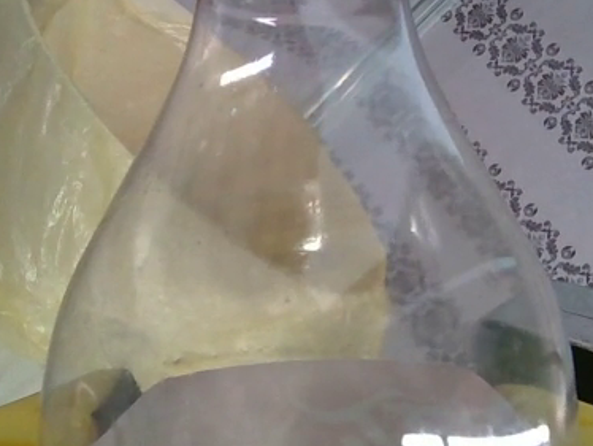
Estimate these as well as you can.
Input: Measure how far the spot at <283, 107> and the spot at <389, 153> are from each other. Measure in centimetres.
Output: 1.4
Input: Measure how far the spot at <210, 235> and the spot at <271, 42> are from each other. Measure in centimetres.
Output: 2.6
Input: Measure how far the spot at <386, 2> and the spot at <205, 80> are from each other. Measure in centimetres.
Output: 2.6
